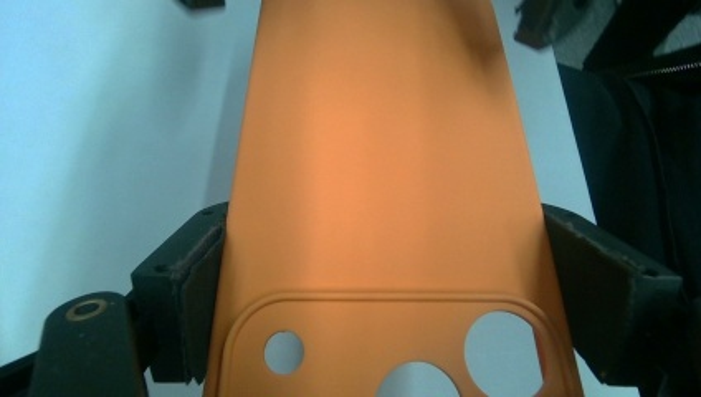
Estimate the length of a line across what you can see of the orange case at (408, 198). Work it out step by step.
True span: about 6.8 cm
Edge pixels: (232, 198), (538, 198)
Span in the image = 538 - 232 = 306 px
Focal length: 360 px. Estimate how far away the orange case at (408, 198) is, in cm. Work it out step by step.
Distance from the camera = focal length * true span / span in the image = 360 * 6.8 / 306 = 8.0 cm
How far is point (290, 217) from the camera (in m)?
0.077
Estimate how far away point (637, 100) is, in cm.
29.1
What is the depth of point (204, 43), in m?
0.188
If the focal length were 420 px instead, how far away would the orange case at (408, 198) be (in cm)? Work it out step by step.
Distance from the camera = focal length * true span / span in the image = 420 * 6.8 / 306 = 9.3 cm
